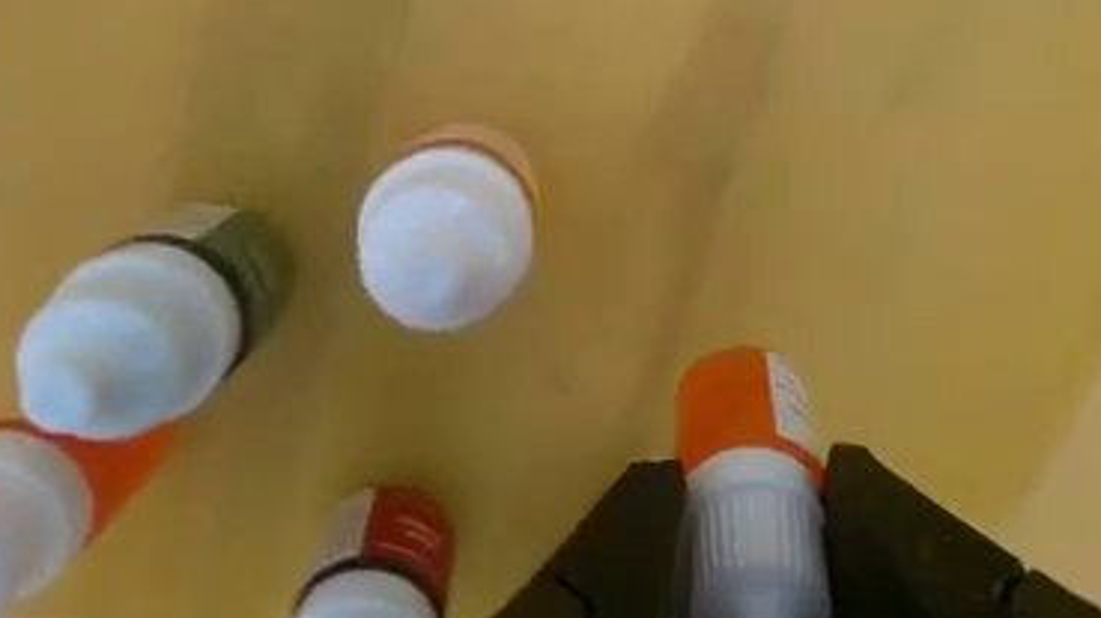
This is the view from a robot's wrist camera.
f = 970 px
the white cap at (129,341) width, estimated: 22 millimeters.
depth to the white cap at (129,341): 86 millimeters.
